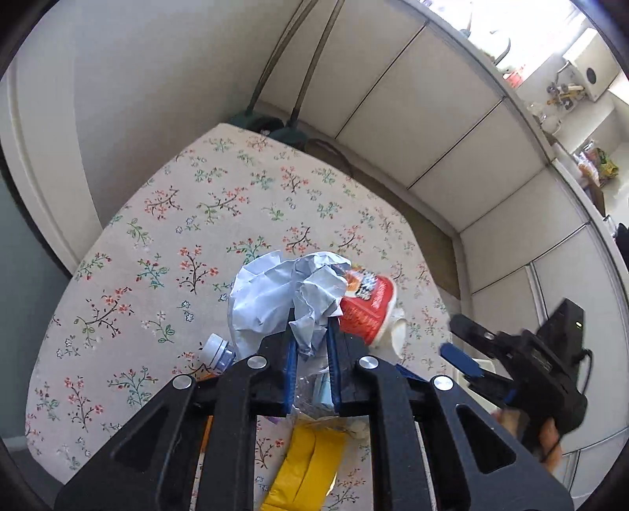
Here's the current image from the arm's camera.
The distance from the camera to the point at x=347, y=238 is 39 centimeters.
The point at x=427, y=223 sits 113 centimeters from the camera.
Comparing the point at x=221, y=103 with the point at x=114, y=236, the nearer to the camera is the point at x=114, y=236.
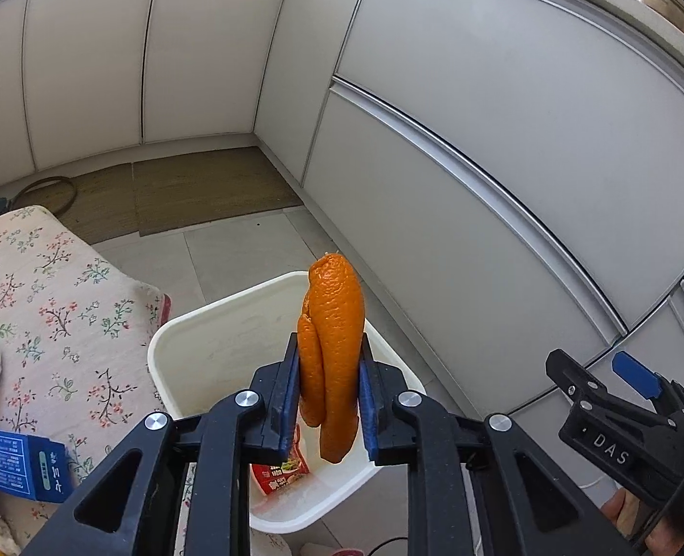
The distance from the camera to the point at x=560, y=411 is 34 centimeters.
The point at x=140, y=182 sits 73 centimeters from the camera.
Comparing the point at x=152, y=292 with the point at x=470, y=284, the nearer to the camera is the point at x=152, y=292.
